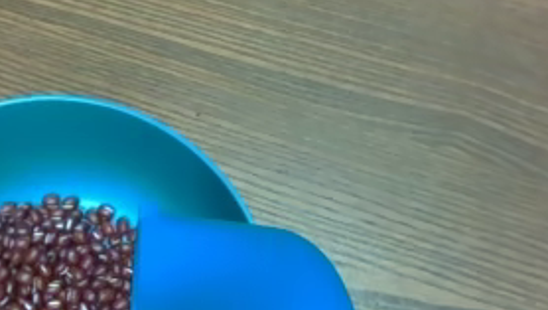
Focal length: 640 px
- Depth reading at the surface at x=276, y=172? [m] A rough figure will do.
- Around 0.35 m.
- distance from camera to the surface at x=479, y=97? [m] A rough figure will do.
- Around 0.38 m.
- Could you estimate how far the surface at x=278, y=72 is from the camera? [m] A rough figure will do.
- Around 0.37 m.
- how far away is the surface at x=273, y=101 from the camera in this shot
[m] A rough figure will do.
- Around 0.36 m.
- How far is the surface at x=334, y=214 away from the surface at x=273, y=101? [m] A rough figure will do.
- Around 0.07 m.
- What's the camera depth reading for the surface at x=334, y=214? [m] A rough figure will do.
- Around 0.35 m.
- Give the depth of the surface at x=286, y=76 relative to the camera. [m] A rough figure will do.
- Around 0.37 m.
